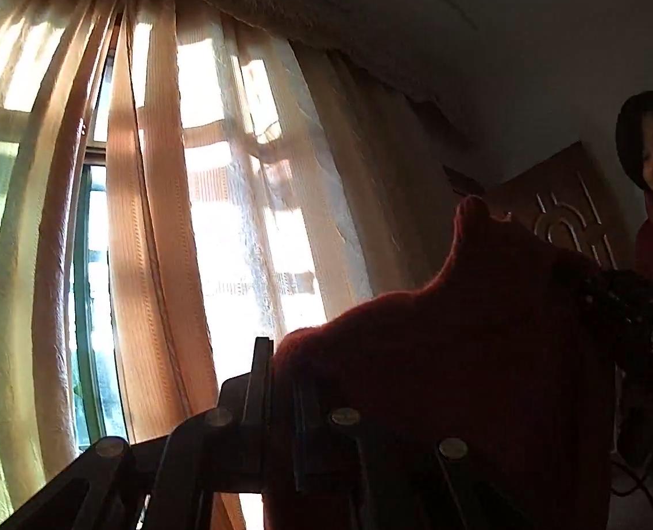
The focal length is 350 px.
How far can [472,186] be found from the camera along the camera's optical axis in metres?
2.15

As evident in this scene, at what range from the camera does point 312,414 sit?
8.1cm

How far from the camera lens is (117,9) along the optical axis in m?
0.73

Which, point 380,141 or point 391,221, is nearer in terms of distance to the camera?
point 391,221

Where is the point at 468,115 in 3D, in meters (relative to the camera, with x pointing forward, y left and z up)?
(2.188, -1.027, 1.025)

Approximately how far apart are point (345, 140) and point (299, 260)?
0.47 meters

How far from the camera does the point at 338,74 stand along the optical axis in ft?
4.17

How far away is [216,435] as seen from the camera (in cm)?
7.2

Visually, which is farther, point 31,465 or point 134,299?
point 134,299

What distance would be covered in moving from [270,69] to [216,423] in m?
1.15

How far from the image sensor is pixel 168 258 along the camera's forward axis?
0.58 meters

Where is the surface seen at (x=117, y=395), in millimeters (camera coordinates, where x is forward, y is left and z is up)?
(629, 440, -288)

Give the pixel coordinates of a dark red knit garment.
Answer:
[447,382]

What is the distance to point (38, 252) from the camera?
0.42m

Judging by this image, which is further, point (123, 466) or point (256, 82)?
point (256, 82)

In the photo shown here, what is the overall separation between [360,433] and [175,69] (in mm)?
892

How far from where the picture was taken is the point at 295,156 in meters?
0.92

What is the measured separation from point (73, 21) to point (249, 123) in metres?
0.61
